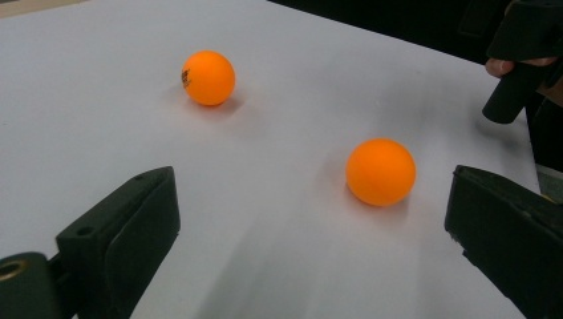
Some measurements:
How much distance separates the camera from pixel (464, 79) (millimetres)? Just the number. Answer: 332
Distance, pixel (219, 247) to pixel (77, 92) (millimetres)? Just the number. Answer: 172
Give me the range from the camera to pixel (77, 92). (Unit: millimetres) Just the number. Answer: 217
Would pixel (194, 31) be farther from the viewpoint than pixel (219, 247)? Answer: yep
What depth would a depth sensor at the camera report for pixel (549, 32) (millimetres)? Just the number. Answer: 117
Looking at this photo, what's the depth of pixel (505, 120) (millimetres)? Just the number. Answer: 239
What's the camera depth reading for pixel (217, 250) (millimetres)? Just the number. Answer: 142
